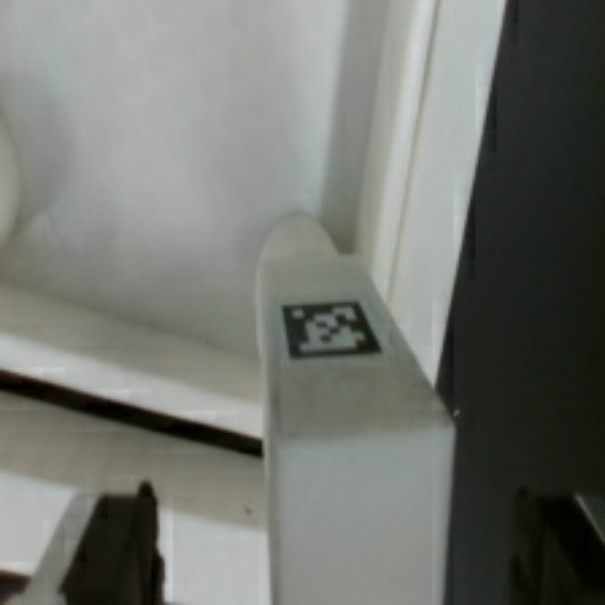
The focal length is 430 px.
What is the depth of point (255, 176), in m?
0.15
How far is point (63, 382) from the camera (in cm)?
13.1
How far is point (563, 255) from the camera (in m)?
0.18
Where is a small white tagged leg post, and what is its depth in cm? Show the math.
Pixel: (338, 406)
Edges: (266, 416), (444, 409)
Span in pixels = sqrt((444 - 266)^2 + (416 - 409)^2) = 178 px
Real span ≈ 3.0 cm
Distance from the camera = focal length * real span / span in pixels = 430 * 3.0 / 178 = 7.2 cm
